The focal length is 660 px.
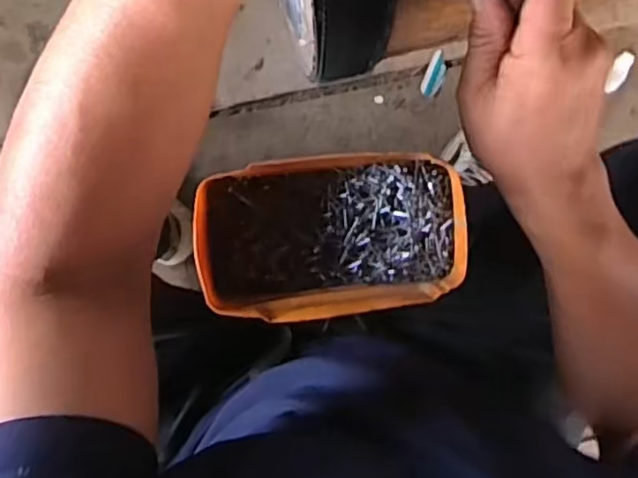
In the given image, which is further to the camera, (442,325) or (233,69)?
(233,69)

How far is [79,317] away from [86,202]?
0.054m

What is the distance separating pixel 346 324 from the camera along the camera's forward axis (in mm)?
593

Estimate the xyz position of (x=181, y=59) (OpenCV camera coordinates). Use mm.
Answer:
(-62, -80, 296)

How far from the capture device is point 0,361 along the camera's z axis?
30.9 cm

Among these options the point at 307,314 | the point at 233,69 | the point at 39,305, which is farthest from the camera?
the point at 233,69

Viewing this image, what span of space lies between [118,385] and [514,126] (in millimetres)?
242

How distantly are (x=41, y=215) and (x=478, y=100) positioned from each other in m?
0.230

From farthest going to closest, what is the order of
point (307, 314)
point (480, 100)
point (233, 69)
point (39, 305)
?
point (233, 69) → point (307, 314) → point (480, 100) → point (39, 305)

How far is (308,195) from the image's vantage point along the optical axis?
549 millimetres

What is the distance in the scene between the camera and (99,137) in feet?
0.967

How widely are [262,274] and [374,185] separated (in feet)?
0.393

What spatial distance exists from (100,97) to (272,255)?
280mm

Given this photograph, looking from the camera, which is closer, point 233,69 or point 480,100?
point 480,100

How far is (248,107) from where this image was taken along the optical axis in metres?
0.947

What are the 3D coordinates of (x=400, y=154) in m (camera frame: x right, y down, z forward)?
(0.067, -0.070, 0.543)

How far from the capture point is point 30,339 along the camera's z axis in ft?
1.015

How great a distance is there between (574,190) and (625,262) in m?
0.057

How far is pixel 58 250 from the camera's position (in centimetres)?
30.9

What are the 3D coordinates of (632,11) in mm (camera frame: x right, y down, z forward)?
(453, -329, 945)

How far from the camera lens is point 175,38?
0.286 metres

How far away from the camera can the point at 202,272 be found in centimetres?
51.3

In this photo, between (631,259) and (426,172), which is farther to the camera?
(426,172)
